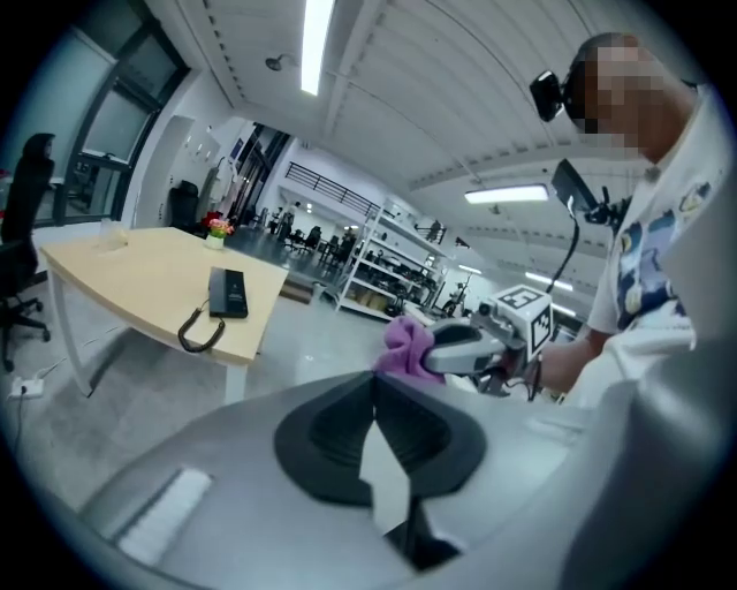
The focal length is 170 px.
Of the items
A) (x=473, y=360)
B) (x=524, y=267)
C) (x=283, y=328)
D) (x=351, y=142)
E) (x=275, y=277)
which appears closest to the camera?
(x=473, y=360)

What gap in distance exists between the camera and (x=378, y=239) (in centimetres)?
277.2

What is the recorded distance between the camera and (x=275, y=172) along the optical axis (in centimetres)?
486.2

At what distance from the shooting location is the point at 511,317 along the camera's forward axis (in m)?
0.186

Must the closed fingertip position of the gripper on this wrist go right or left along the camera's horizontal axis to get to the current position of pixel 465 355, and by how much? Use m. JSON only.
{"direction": "right", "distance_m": 0.094}

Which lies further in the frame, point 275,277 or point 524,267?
point 524,267

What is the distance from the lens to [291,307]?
7.616ft

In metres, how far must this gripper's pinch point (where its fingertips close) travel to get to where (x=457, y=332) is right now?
0.151

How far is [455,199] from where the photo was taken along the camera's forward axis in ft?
9.377

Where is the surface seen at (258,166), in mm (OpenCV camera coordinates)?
(-3390, -3770, 4067)

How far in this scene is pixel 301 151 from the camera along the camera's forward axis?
4.949 meters

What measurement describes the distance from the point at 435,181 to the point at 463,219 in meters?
1.443

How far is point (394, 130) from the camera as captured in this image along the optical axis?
181.9cm

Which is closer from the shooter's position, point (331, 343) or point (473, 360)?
point (473, 360)

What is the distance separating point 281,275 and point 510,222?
310.7cm

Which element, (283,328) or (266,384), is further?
(283,328)

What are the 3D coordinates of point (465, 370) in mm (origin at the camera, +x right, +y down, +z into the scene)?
(104, 87, 167)

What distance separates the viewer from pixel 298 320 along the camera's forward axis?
6.809 feet

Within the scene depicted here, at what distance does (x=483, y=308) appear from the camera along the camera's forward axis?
228mm

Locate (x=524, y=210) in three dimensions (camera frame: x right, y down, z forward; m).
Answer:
(2.332, -1.222, 1.986)

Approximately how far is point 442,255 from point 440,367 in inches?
138.90

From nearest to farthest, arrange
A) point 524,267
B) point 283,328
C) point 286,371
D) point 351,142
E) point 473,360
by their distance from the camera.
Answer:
point 473,360 < point 286,371 < point 283,328 < point 351,142 < point 524,267

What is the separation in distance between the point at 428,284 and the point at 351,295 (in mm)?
1549

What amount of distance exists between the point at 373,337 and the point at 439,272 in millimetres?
1943

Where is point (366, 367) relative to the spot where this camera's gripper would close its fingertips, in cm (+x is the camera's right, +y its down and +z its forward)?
(-4.8, 76.1, 165.7)

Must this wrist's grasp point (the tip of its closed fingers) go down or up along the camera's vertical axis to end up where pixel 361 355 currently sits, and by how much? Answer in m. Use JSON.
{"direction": "down", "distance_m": 0.702}

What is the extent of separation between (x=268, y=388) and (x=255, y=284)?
75.9 cm
